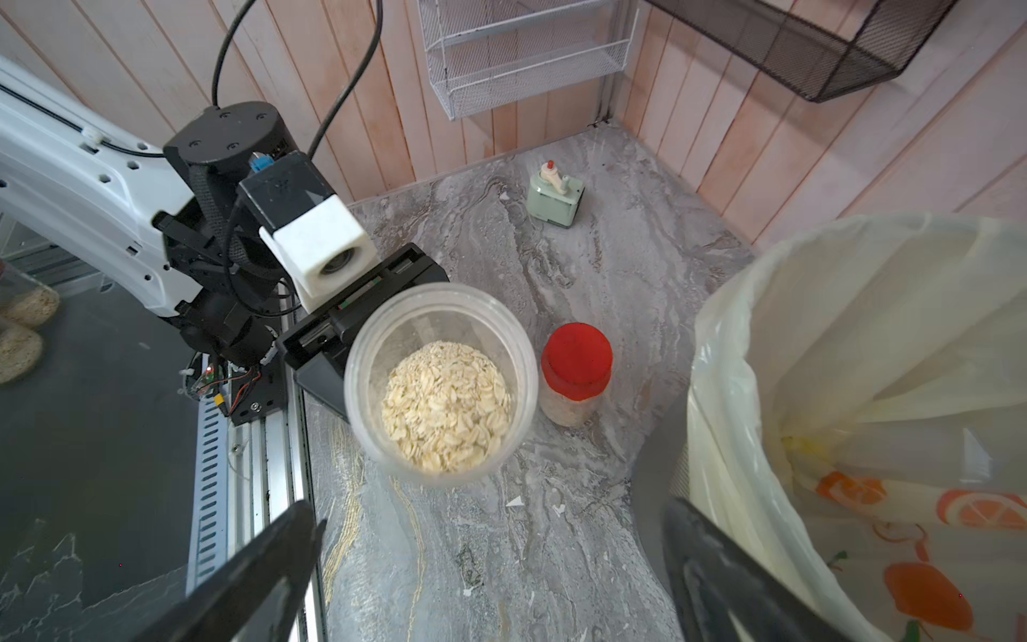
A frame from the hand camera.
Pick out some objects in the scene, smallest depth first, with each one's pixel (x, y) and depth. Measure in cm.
red-lidded jar: [576, 365], 34.9 cm
small green box: [544, 203], 59.4 cm

